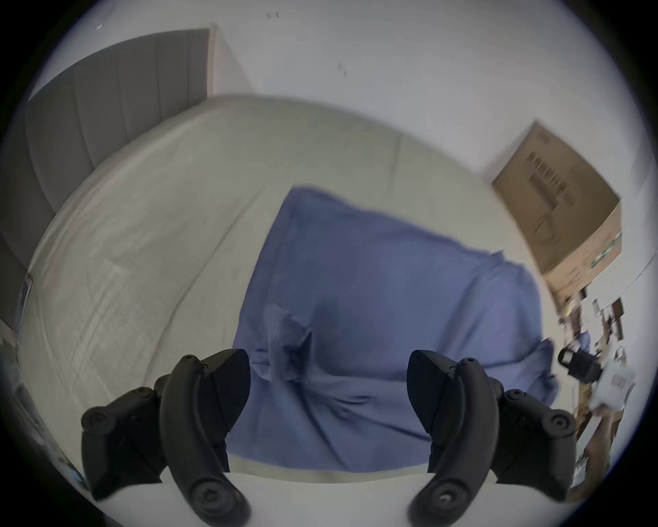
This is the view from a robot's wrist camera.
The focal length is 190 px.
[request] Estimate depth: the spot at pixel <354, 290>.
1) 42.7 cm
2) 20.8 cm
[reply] 2
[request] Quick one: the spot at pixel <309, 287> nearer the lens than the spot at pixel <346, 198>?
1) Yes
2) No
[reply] 1
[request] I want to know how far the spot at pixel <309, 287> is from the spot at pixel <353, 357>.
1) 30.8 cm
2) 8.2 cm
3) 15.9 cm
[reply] 2
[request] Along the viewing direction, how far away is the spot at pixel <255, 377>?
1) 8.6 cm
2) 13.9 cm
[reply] 2
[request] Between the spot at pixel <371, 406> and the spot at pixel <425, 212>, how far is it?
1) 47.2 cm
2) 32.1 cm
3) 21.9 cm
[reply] 2
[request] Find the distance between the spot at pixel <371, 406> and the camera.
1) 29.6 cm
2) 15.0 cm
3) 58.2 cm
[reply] 2
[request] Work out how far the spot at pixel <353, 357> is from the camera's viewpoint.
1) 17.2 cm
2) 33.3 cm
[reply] 1
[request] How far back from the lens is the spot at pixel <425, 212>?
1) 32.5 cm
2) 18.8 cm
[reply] 1
